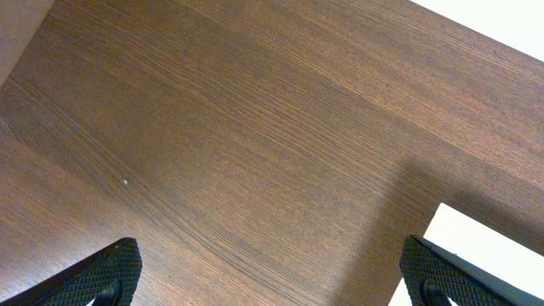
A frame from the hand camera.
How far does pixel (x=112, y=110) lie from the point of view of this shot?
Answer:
Approximately 37.6 centimetres.
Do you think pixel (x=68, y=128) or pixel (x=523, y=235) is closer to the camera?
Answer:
Pixel (x=523, y=235).
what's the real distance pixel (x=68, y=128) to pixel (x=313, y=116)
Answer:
Approximately 33.5 centimetres.
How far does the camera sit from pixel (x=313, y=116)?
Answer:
Approximately 35.8 centimetres.
